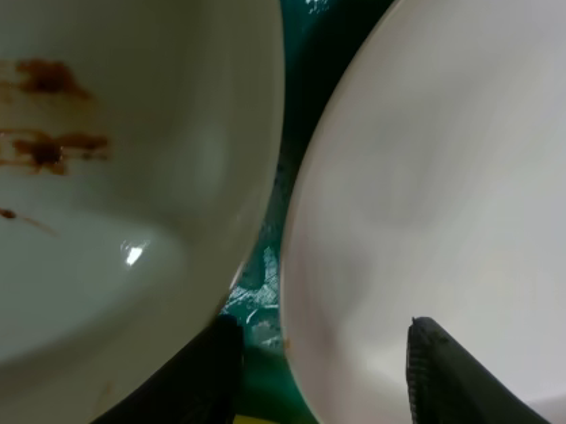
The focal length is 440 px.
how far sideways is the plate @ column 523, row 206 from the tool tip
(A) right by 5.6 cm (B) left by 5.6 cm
A
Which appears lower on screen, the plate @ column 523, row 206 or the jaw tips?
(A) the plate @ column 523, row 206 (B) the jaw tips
B
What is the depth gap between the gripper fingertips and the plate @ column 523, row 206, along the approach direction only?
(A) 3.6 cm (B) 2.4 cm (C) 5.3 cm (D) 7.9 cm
A
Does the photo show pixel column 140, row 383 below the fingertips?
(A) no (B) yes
B
